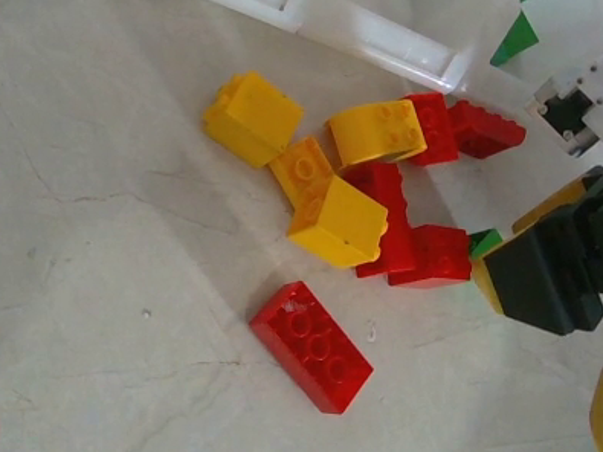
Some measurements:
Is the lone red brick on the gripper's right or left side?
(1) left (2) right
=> (2) right
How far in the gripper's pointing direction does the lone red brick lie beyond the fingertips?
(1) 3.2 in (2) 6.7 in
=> (2) 6.7 in
